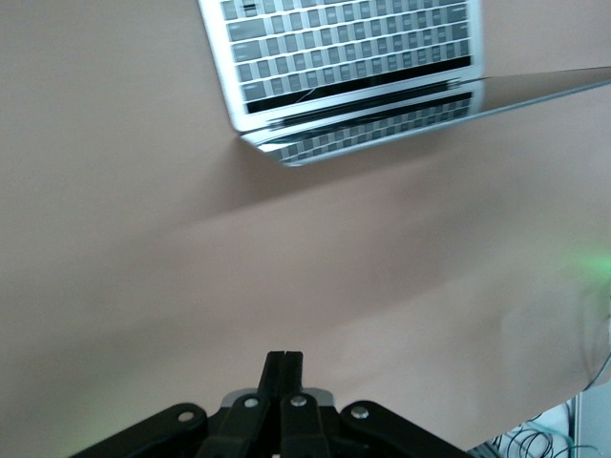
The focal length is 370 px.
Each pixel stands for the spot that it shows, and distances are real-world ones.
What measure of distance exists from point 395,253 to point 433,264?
0.064 m

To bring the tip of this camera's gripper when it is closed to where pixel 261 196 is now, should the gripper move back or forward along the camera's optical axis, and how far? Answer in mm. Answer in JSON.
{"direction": "forward", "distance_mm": 241}

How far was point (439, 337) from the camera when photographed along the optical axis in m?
0.539

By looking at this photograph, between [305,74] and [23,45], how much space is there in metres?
0.246

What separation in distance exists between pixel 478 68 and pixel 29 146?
1.573 ft

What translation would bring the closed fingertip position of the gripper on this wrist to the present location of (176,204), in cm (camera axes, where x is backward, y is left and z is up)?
(-21.7, 12.6, 9.2)

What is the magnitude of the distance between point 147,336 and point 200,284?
0.269 ft

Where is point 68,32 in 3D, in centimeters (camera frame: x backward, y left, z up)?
(-31.6, 20.7, 17.3)

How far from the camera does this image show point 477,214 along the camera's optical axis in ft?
1.635

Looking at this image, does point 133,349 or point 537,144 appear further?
point 537,144

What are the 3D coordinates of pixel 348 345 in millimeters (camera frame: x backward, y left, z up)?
(-495, -54, -151)

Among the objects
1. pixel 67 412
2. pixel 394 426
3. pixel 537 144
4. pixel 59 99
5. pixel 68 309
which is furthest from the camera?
pixel 537 144

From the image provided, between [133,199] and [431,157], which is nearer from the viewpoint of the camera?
[133,199]

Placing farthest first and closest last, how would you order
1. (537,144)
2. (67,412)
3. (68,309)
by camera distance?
1. (537,144)
2. (67,412)
3. (68,309)

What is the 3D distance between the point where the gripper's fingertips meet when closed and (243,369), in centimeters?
32.0

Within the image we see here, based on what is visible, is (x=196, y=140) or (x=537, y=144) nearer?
(x=196, y=140)

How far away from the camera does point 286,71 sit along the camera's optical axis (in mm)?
373

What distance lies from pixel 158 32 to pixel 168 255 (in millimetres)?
215

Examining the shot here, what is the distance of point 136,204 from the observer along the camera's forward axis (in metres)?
0.370

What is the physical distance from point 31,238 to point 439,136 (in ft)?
1.483

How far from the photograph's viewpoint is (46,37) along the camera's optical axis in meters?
0.313

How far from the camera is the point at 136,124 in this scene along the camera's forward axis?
35.1cm

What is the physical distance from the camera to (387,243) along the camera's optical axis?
469 mm

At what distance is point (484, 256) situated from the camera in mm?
522

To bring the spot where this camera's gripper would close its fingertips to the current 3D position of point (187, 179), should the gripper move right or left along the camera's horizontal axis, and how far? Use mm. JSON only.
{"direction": "left", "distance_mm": 113}

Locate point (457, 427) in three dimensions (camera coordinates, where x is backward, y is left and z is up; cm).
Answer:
(-60.7, -24.7, -32.3)

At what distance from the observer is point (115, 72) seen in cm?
33.4
